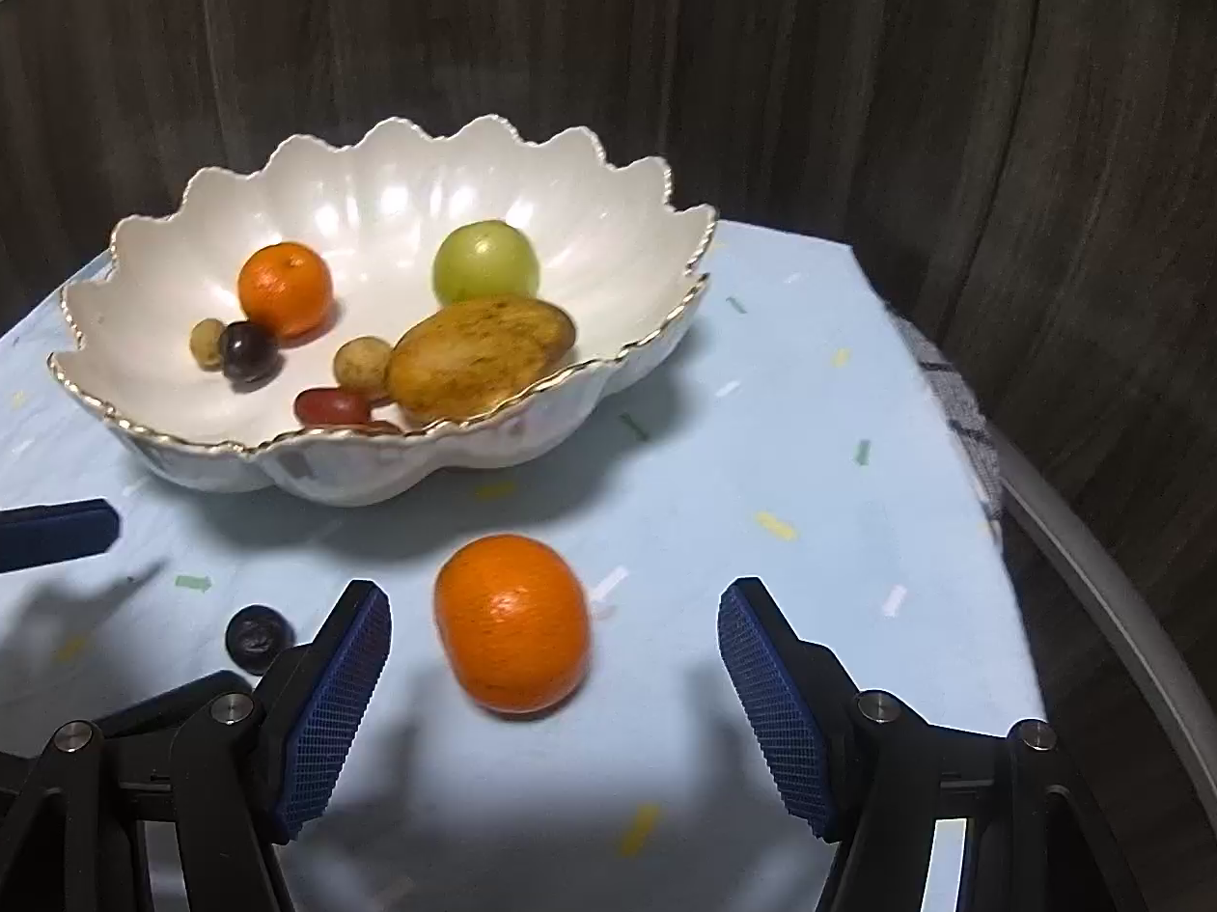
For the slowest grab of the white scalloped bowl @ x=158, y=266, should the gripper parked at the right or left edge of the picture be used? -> right
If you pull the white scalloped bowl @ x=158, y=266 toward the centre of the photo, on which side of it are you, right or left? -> right
